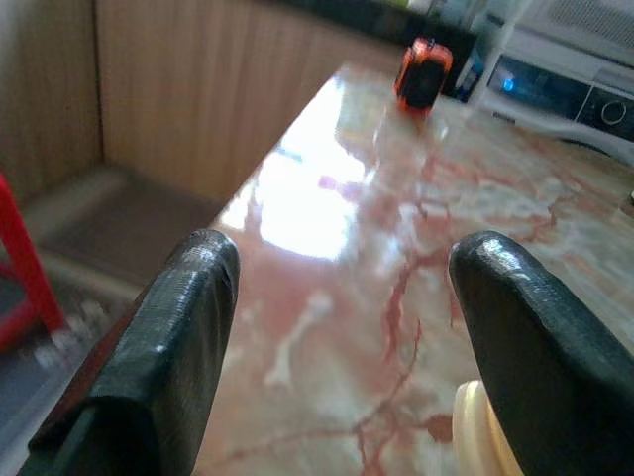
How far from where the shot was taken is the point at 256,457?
0.545ft

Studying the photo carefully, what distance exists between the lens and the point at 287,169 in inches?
14.72

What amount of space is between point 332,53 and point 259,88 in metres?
0.228

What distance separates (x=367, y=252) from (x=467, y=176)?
0.250 metres

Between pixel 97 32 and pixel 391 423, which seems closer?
pixel 391 423

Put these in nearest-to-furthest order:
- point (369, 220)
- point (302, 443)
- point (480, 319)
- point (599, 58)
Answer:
point (480, 319) → point (302, 443) → point (369, 220) → point (599, 58)

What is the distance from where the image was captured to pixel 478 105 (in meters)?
0.952

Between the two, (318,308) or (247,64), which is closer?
(318,308)

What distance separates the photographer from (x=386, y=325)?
0.249 meters

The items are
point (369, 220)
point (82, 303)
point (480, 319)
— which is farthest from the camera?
point (82, 303)

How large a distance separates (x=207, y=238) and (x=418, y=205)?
0.321 meters

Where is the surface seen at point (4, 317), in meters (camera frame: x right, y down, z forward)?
(-0.689, 0.172, 0.869)

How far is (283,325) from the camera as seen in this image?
0.745ft

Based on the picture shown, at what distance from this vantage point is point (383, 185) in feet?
1.321

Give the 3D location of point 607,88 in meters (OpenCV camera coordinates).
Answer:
(0.629, -0.330, 0.882)

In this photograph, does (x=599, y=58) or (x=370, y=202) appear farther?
(x=599, y=58)

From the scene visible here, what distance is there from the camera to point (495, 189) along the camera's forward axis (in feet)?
1.574

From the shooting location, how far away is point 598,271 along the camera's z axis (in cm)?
38.6

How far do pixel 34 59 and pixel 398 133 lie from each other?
3.284 ft

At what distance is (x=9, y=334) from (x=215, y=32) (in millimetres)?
852

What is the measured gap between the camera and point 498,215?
1.385ft

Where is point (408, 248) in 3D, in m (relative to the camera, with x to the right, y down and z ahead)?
(0.070, 0.008, 0.325)

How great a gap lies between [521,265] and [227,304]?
0.202ft
